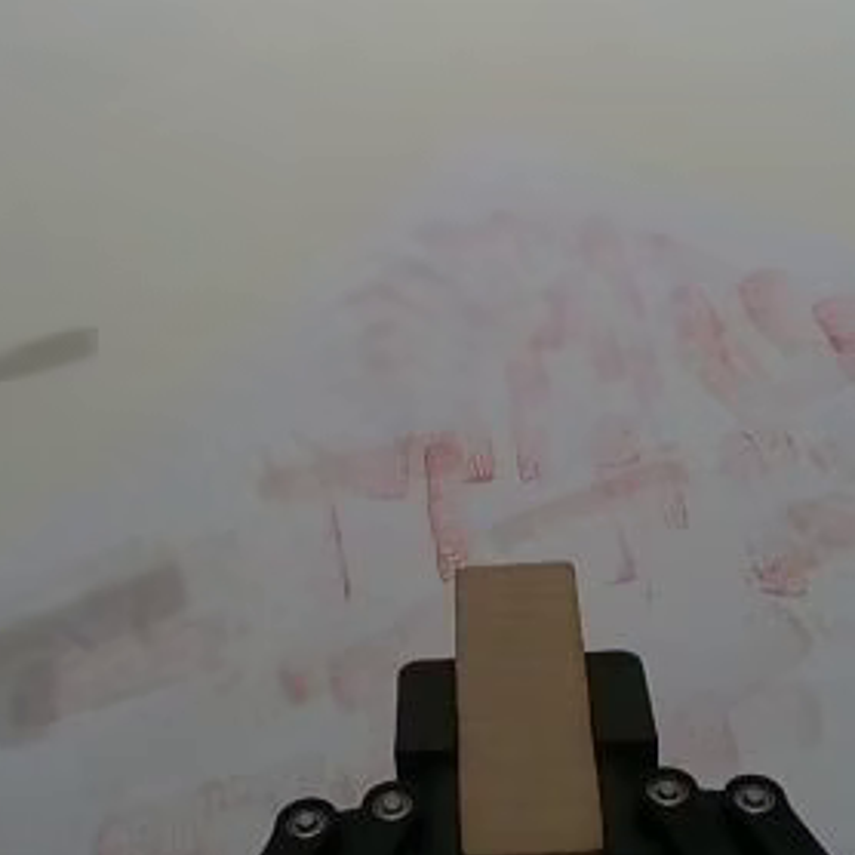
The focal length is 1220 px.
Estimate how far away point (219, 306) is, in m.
0.291
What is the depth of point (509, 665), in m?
0.166
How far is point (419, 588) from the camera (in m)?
0.226
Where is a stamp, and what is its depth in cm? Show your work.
Pixel: (527, 739)
Endpoints: (456, 755), (597, 750)
Apparent size = √((597 − 456)² + (755 − 750)²) = 141 px
Real size ≈ 1.8 cm
Depth = focal length × real size ÷ apparent size = 1220 × 1.8 ÷ 141 = 15.6 cm
